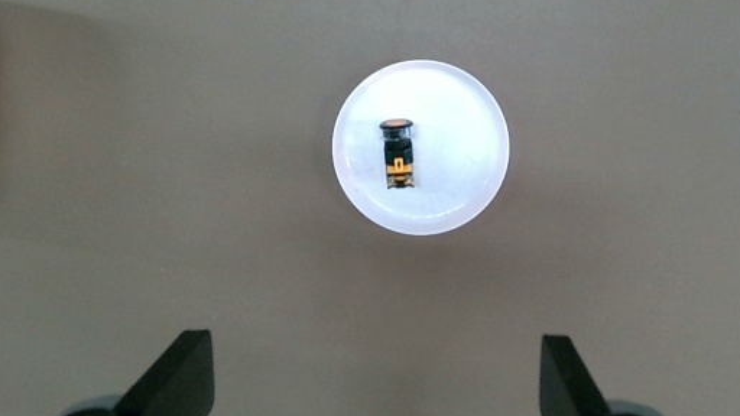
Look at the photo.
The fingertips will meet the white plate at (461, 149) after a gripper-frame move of 6.2 centimeters right, 0.4 centimeters up and 44.1 centimeters forward.
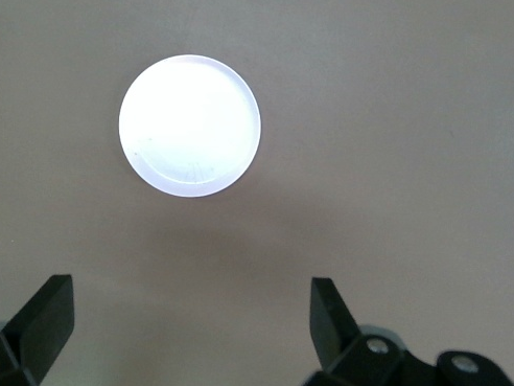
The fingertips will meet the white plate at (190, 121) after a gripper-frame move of 2.7 centimeters left, 3.9 centimeters up and 38.6 centimeters forward.
